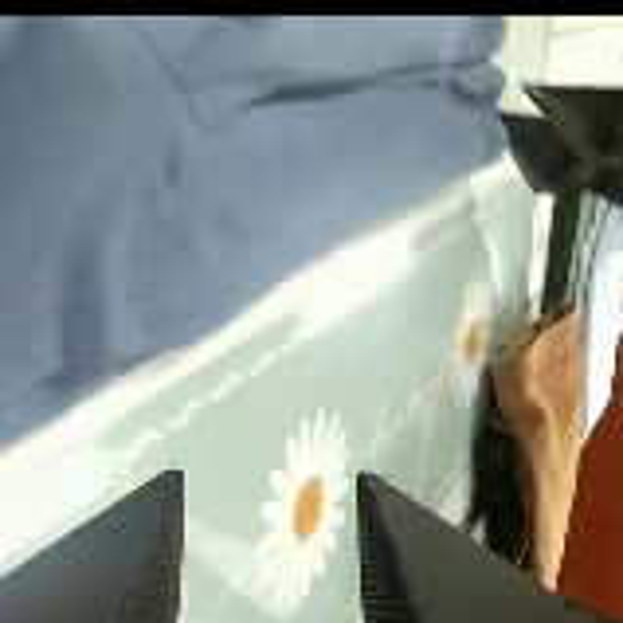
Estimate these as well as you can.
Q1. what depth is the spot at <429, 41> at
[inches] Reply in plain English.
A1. The distance between the lens and the spot at <429, 41> is 23.9 inches.

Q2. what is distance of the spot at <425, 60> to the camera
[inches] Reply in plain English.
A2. The spot at <425, 60> sits 23.8 inches from the camera.

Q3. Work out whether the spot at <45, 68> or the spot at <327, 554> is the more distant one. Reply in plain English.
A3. Of the two, the spot at <45, 68> and the spot at <327, 554>, the farther is the spot at <327, 554>.

